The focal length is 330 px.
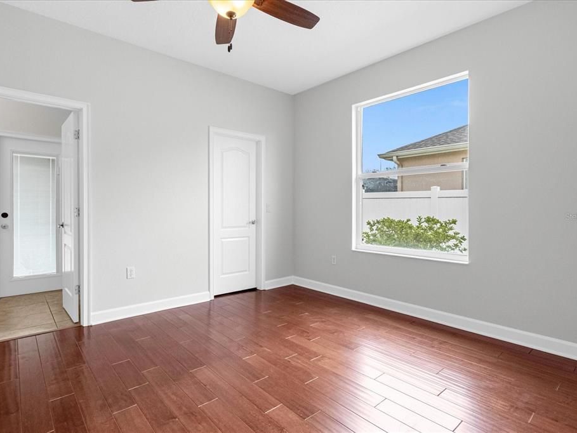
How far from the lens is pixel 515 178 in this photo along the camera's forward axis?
2.96 meters

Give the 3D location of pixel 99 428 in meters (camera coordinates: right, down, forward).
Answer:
(-1.01, 1.13, 1.74)

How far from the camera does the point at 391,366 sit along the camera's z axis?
2503mm

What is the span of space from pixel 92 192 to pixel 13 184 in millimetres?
1983

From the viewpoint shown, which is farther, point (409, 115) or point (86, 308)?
point (409, 115)

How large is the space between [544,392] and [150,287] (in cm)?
354

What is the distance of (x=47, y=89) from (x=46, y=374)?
2.45 meters

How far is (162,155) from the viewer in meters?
3.74

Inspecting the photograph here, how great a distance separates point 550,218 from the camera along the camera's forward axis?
278cm

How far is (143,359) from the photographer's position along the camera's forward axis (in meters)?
2.57

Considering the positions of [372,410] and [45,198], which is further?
[45,198]

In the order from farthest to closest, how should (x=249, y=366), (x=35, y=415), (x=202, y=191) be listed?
(x=202, y=191), (x=249, y=366), (x=35, y=415)

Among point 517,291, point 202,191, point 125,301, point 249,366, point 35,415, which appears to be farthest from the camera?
point 202,191

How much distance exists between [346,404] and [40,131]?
498cm

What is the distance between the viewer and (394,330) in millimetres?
3230

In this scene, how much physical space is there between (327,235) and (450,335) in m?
2.00

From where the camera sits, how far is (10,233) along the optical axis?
14.0ft

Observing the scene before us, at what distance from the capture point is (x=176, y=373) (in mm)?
2346

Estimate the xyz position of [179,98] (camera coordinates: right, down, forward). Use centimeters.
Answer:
(-129, -139, 389)

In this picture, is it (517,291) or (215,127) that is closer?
(517,291)

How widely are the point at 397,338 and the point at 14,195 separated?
196 inches

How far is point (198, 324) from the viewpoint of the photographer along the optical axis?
3.32m

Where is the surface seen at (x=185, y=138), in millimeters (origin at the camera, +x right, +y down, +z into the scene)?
(-1239, -930, 3935)
